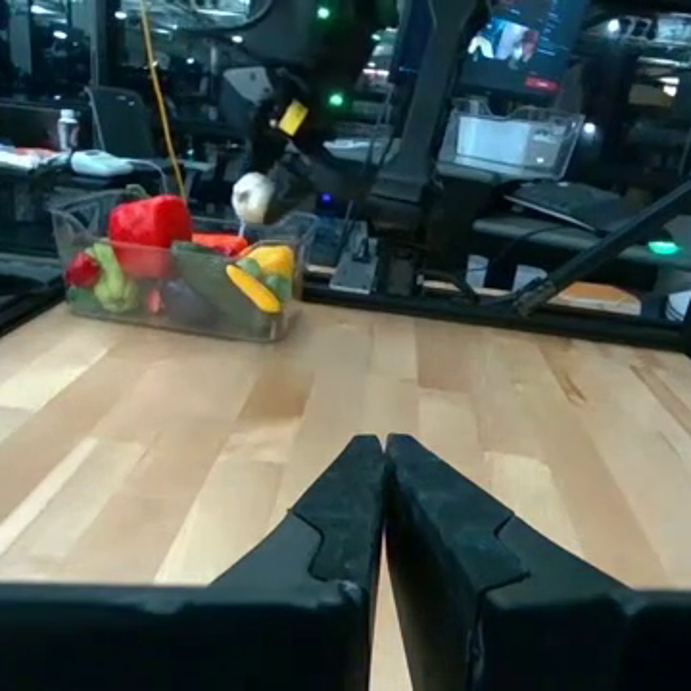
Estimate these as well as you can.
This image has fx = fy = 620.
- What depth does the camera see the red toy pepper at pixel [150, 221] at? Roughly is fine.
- 24in
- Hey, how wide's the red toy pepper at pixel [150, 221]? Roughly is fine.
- 3in
